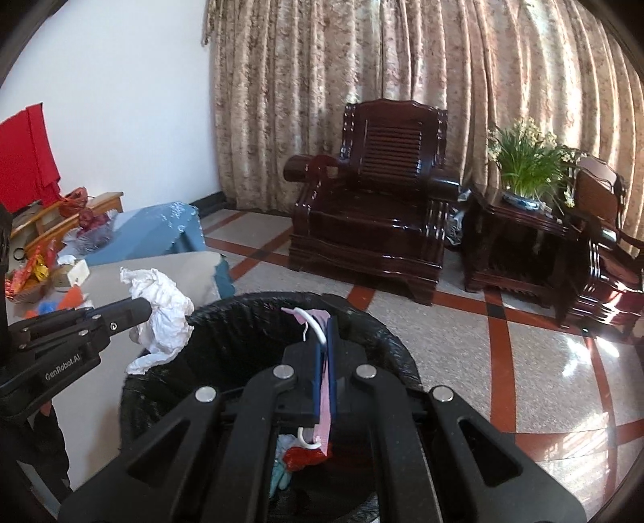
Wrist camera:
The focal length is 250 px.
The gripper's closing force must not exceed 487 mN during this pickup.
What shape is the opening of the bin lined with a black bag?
Round
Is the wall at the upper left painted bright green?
No, the wall is white.
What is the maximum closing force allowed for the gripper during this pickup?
The maximum closing force allowed is 487 mN.
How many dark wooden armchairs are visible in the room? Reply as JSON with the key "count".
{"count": 2}
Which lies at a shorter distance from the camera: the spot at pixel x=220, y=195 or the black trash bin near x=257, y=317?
the black trash bin near x=257, y=317
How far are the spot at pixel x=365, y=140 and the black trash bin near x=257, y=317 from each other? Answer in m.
approximately 1.51 m
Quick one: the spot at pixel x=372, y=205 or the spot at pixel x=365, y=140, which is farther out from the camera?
the spot at pixel x=365, y=140
